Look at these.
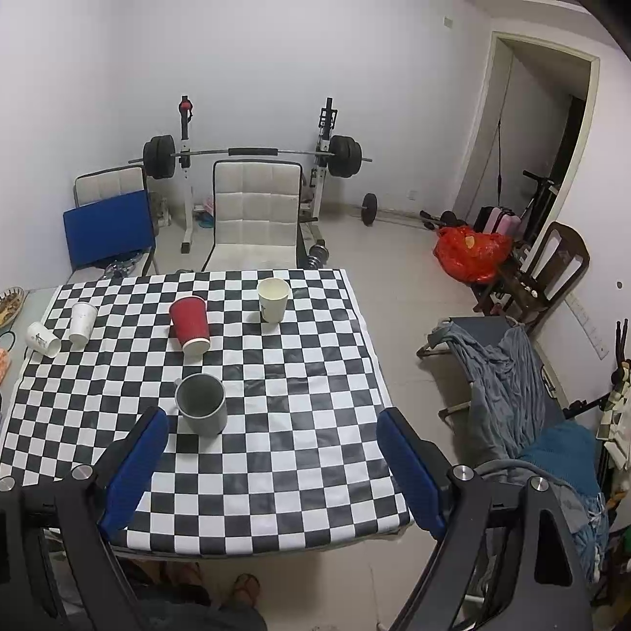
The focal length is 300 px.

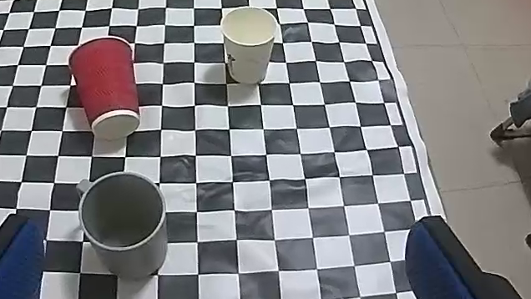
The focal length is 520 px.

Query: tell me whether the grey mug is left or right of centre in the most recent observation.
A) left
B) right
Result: A) left
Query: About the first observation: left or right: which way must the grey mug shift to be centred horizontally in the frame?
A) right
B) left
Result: A) right
